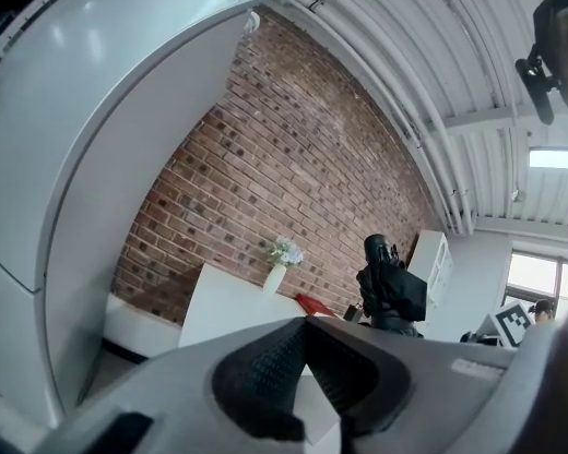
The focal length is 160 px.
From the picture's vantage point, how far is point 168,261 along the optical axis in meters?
0.739

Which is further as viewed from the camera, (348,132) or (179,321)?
(348,132)

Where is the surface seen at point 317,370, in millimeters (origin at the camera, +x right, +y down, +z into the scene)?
(21, 96, 87)

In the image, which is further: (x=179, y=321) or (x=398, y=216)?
(x=398, y=216)

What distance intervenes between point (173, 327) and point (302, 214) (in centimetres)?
98.0

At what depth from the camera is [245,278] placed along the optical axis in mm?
894

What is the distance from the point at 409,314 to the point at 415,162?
212.8cm

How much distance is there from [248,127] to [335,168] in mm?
619

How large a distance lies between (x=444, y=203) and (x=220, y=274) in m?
2.690

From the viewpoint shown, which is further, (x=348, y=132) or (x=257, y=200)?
(x=348, y=132)

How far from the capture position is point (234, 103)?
2.631 feet

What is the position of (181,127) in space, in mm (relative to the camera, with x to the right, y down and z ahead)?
(-413, -403, 570)

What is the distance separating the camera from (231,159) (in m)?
0.829

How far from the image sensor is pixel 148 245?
69.8 cm

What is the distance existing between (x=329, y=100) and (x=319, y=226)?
92.5 cm

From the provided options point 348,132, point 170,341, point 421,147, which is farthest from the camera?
point 421,147

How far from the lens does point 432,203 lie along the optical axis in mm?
1766

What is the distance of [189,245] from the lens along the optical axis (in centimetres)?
77.7

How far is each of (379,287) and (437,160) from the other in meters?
1.995

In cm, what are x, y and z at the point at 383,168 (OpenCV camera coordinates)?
(87.6, -53.6, 129.3)

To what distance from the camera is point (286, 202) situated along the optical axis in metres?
0.964

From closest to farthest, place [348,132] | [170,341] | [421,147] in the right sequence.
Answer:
[170,341], [348,132], [421,147]

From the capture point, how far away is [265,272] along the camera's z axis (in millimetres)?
940
